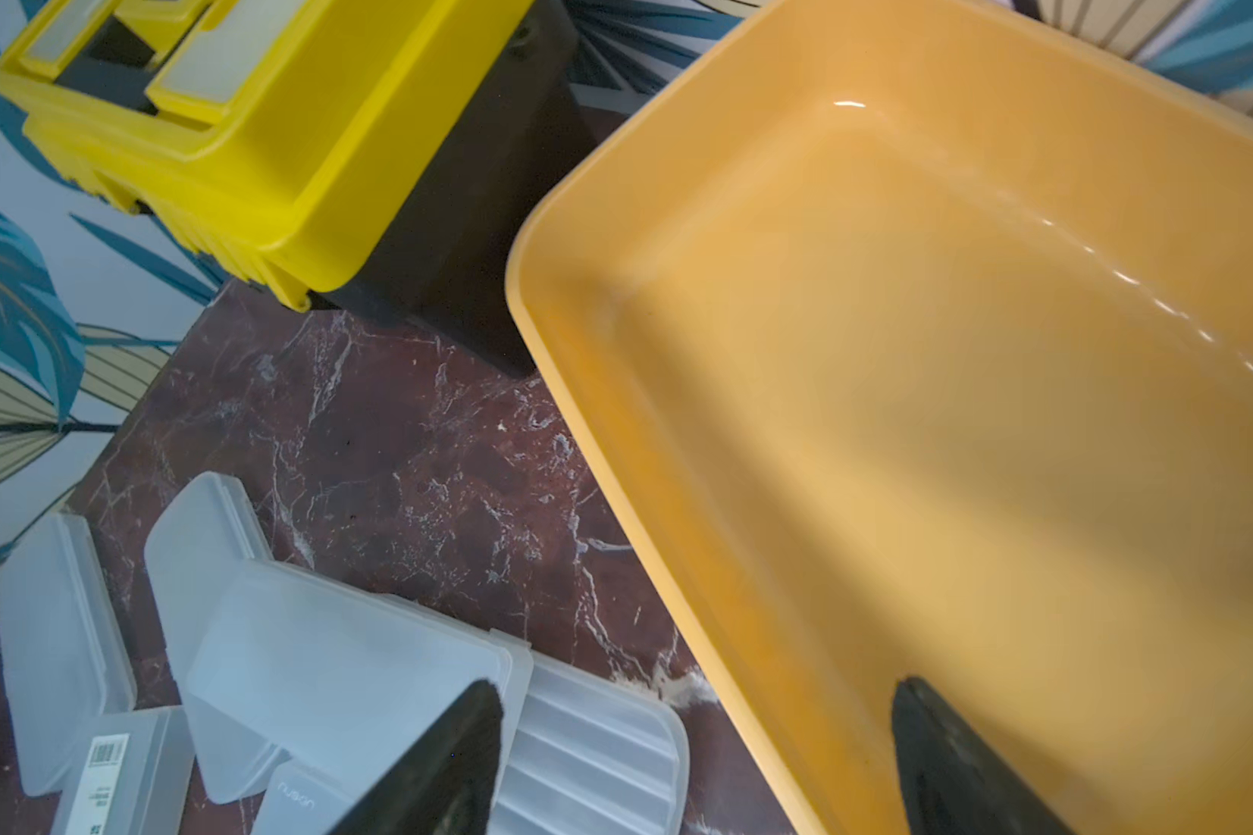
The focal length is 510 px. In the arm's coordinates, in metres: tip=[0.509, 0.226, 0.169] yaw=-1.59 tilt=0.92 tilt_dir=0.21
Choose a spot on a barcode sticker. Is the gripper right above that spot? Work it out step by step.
Barcode sticker: pixel (107, 749)
Going straight down, the gripper lands at: (783, 682)
Offset right in the image ≈ -0.406 m
Offset up in the image ≈ -0.044 m
Image right, in the arm's axes = (cos(yaw), sin(yaw)) = (cos(-1.59), sin(-1.59)) = (-0.019, -1.000)
Image up, in the arm's axes = (-sin(yaw), cos(yaw)) = (1.000, -0.019)
Move = offset right × image right + offset up × image up = -0.406 × (-0.019, -1.000) + (-0.044) × (1.000, -0.019) = (-0.036, 0.407) m
New position = tip + move = (0.509, 0.226) + (-0.036, 0.407) = (0.473, 0.633) m
Length of the move = √((-0.036)² + 0.407²) = 0.409 m
Lined up (within 0.02 m)? 0.409 ≥ 0.02, so no
